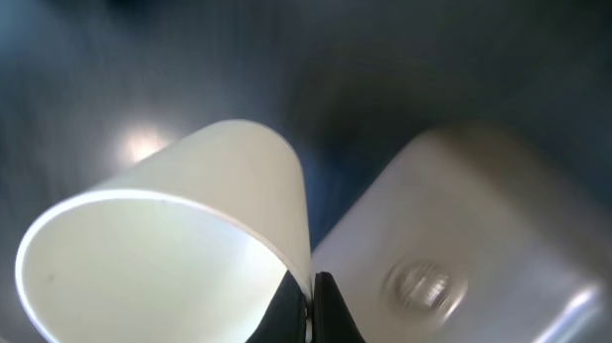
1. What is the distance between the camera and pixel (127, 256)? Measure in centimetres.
around 10 centimetres
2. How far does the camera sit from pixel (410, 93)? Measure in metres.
around 0.26 metres
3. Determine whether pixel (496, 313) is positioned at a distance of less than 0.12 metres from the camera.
no
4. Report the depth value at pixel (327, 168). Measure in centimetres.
around 27 centimetres
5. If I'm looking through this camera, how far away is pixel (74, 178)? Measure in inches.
around 11 inches
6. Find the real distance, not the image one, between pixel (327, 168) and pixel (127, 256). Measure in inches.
around 7 inches
